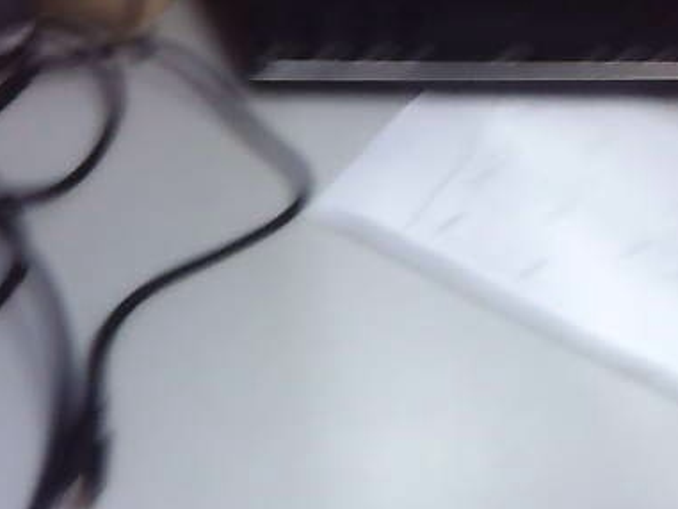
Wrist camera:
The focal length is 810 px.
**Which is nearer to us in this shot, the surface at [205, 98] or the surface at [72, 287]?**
surface at [72, 287]

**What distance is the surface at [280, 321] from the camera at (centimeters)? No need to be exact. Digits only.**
27

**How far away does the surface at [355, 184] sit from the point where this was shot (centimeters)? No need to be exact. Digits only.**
33

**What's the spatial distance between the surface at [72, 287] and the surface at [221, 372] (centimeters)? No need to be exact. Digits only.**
6

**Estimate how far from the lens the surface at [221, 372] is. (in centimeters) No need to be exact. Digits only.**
24

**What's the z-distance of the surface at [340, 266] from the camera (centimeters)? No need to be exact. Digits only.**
29

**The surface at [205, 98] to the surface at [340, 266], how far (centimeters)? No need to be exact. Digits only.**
11

